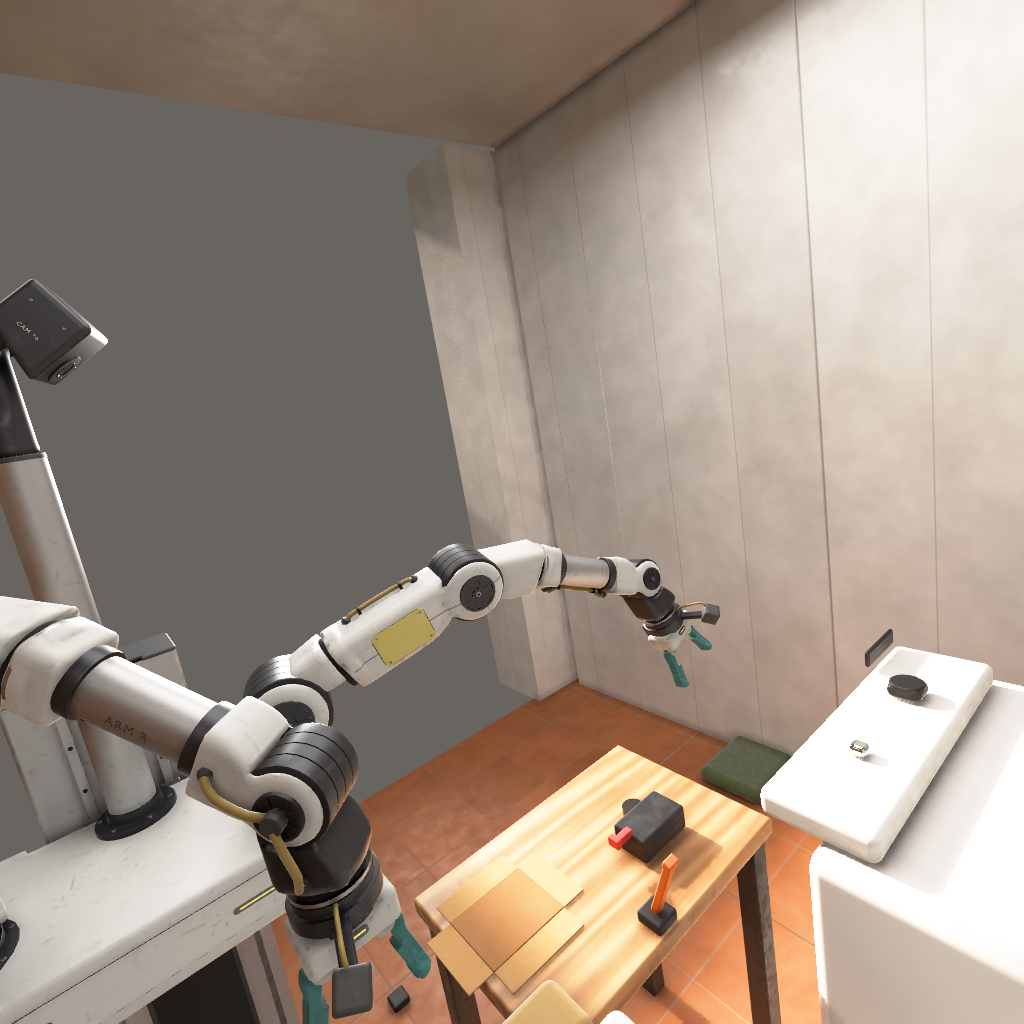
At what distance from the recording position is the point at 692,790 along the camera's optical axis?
125.8cm

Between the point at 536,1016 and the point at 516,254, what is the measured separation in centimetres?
268.4

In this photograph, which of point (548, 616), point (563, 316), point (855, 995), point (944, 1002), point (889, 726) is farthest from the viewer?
point (548, 616)

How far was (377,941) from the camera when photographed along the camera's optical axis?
182.5 cm

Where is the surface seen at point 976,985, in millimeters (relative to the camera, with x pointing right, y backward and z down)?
(581, -723, 592)

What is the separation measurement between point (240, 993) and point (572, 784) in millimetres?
731

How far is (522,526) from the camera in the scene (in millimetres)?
2920

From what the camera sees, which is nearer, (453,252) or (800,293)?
(800,293)

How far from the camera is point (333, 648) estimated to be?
0.707 meters

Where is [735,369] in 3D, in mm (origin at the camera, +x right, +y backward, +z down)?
(781, -2021, -498)

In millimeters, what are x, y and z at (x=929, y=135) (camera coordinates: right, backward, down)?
(1059, -1467, -955)

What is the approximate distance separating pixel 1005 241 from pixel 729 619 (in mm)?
1450

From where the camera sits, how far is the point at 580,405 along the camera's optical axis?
2.631 m

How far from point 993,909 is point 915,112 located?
174.7 centimetres

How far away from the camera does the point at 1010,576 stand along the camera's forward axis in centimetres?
157.1

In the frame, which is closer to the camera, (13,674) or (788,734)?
(13,674)

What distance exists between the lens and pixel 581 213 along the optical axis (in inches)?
92.72

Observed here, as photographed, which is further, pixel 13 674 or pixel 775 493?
pixel 775 493

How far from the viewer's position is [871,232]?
63.54 inches

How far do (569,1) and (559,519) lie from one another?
1982 mm

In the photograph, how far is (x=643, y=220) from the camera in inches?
84.55

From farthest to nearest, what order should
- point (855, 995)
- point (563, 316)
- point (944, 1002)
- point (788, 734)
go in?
point (563, 316), point (788, 734), point (855, 995), point (944, 1002)

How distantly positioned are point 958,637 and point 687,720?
1201mm
